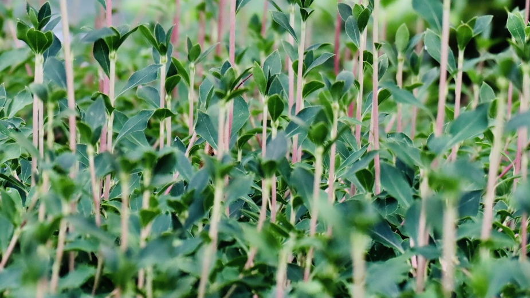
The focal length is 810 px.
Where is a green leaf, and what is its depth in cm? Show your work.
Pixel: (396, 184)
Edges: (383, 164), (410, 205)
Size in the image = √((410 - 383)² + (205 - 164)²) = 49 px
True size ≈ 3.8 cm
Depth = focal length × true size / size in the image = 810 × 3.8 / 49 = 62.8 cm
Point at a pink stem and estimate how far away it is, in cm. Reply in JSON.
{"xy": [222, 3], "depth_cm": 107.8}
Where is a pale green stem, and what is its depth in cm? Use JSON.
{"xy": [376, 83], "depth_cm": 66.7}
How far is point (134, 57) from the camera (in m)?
1.21
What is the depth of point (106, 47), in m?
0.67
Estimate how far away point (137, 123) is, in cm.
66.6
